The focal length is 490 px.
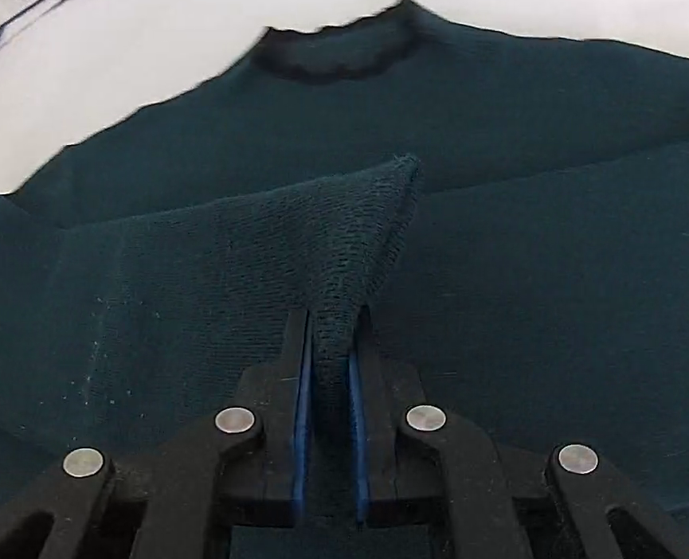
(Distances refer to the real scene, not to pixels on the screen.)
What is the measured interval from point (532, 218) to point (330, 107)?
4.71 inches

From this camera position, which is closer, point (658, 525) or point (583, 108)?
point (658, 525)

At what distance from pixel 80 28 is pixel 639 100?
555 mm

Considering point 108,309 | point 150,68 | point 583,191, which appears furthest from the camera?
point 150,68

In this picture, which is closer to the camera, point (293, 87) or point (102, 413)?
point (102, 413)

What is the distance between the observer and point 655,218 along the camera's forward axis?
0.15m

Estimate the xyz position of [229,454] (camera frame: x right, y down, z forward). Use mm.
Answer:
(-19, 30, 78)

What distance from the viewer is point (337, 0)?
29.0cm

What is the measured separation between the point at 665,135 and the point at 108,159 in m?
0.31

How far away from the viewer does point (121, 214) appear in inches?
10.08

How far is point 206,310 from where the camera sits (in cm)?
18.4

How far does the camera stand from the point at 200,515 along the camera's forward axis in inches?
2.46

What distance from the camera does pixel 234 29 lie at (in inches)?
12.59

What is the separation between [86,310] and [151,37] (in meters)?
0.27

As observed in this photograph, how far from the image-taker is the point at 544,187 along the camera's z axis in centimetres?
18.3

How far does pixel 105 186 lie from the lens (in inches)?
10.75

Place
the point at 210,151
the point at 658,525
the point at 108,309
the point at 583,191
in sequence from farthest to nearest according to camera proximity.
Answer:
the point at 210,151, the point at 108,309, the point at 583,191, the point at 658,525

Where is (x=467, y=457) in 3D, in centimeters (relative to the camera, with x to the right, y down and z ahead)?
(2.0, 3.0, 7.6)

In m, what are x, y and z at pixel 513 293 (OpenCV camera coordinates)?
(0.060, 0.006, 0.169)

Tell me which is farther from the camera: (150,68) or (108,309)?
(150,68)

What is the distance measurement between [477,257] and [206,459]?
133mm

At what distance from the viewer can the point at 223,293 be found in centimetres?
18.2

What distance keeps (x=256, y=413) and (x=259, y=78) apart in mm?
229
